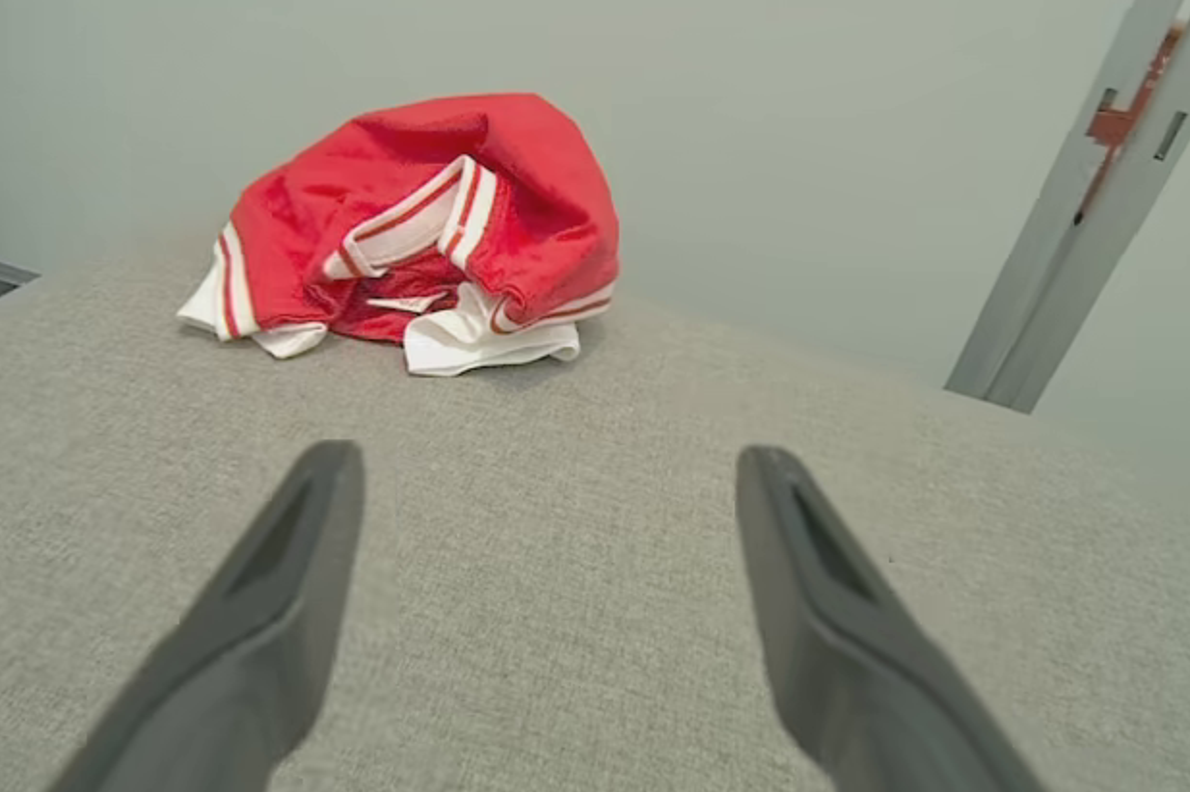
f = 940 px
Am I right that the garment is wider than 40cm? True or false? false
